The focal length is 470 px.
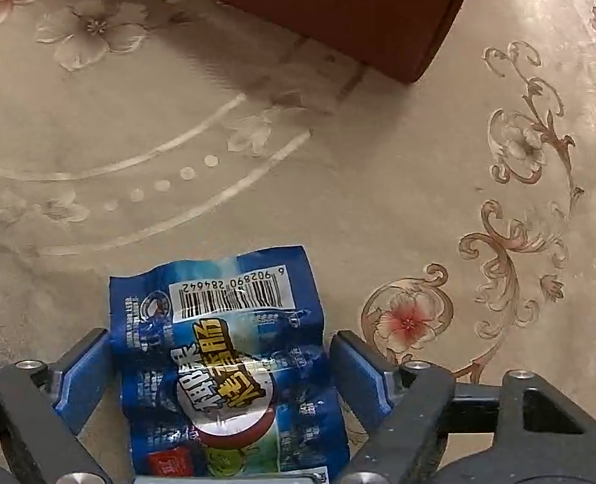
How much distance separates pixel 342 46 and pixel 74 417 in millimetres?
176

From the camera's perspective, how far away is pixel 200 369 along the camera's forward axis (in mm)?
123

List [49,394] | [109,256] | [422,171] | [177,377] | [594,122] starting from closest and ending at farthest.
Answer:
1. [49,394]
2. [177,377]
3. [109,256]
4. [422,171]
5. [594,122]

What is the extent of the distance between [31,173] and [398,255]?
0.145 m

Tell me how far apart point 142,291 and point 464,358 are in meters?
0.116

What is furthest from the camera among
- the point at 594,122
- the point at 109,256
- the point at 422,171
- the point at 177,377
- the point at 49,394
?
the point at 594,122

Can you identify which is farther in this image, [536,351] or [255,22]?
[255,22]

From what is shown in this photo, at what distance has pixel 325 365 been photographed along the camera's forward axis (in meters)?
0.130

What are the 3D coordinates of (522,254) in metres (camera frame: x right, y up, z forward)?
(0.092, -0.006, 0.183)

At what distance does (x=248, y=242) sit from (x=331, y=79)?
81mm

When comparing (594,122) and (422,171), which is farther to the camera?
(594,122)

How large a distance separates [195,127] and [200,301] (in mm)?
83

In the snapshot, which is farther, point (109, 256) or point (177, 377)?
point (109, 256)

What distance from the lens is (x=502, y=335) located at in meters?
0.171

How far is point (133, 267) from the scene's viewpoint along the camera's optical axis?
0.162 metres

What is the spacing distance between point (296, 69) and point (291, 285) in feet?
0.347

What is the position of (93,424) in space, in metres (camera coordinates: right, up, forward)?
(-0.066, -0.061, 0.141)

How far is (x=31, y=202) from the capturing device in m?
0.164

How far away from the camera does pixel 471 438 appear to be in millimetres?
147

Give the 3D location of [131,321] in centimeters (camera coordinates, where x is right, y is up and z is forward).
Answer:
(-4.5, -2.2, 12.6)

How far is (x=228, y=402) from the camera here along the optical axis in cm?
12.2

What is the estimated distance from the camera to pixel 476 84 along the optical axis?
8.16 inches

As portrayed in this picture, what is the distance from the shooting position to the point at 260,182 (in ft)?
0.586
